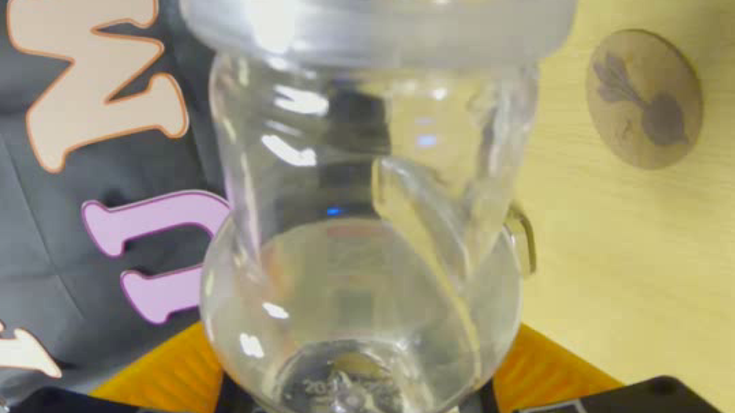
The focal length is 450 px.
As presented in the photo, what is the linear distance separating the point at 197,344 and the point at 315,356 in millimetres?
43

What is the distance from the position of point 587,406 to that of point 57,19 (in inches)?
34.75

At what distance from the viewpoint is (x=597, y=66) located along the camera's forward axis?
0.242 m

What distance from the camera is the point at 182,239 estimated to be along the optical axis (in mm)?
766

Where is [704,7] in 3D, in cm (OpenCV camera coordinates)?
(16.5, -9.9, 14.9)

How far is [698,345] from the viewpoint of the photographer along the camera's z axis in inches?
8.63

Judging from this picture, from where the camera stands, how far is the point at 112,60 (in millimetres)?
633

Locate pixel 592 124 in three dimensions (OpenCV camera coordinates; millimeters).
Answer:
(151, -57, 269)

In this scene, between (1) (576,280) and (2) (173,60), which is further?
(2) (173,60)

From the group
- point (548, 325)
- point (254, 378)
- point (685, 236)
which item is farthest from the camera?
point (548, 325)

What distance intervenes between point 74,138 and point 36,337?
0.580m

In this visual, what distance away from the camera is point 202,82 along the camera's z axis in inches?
26.67

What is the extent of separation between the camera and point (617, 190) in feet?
0.876

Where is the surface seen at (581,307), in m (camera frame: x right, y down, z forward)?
(0.183, 0.108, 0.351)

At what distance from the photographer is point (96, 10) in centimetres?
59.6

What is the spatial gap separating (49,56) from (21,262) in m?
0.490

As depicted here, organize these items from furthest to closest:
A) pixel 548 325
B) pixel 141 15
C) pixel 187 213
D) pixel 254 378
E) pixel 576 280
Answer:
1. pixel 187 213
2. pixel 141 15
3. pixel 548 325
4. pixel 576 280
5. pixel 254 378

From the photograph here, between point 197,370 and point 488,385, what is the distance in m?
0.070

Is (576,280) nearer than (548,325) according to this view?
Yes

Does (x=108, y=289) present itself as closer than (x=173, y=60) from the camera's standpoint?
No

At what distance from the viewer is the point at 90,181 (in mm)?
698

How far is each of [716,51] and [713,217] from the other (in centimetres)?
10.3

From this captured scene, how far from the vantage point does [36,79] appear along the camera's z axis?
614 millimetres
